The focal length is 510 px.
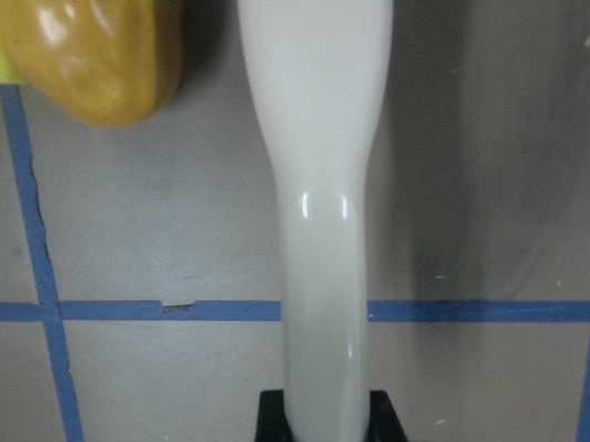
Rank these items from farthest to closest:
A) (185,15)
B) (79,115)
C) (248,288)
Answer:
(248,288) → (185,15) → (79,115)

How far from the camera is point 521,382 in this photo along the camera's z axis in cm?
22.2

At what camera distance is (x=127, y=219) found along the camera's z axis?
22.0cm

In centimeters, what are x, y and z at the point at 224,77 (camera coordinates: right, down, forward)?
(-2.8, -5.6, 20.1)

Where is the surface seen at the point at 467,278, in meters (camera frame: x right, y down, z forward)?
(0.071, 0.024, 0.213)

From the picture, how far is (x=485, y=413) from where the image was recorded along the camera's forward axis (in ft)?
0.747

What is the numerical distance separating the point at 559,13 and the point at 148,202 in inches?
6.79

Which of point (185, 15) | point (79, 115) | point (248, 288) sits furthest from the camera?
point (248, 288)

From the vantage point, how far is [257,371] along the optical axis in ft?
0.765

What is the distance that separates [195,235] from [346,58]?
11.7cm

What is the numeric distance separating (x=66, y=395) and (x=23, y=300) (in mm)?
52

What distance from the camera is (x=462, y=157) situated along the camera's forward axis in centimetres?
20.0

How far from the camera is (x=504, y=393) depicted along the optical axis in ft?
0.736

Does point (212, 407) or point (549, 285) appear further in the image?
point (212, 407)

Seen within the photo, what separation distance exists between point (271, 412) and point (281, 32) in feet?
0.330

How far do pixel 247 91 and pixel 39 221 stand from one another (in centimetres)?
11.0

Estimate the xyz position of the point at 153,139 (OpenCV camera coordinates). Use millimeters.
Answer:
(-58, -34, 210)

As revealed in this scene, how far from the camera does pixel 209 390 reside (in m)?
0.238

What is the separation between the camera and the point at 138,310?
23.1 centimetres

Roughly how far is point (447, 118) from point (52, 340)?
0.203 meters

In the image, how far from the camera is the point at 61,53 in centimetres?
15.9

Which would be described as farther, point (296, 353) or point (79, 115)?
point (79, 115)

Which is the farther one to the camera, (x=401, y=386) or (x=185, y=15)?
(x=401, y=386)
